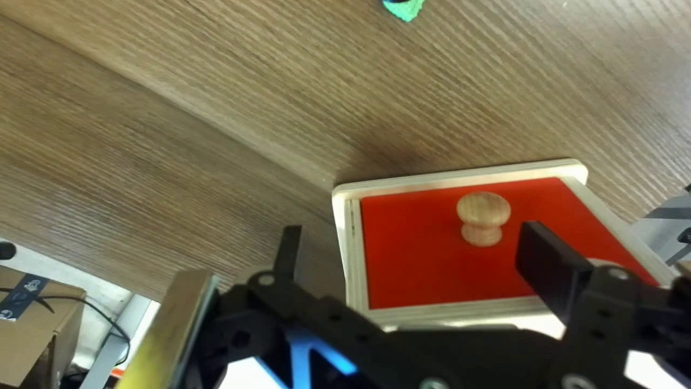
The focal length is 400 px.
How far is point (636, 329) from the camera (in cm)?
11.3
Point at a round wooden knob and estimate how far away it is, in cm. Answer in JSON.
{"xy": [483, 208], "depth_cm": 19.6}
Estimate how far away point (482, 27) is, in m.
0.201
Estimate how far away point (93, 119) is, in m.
0.234
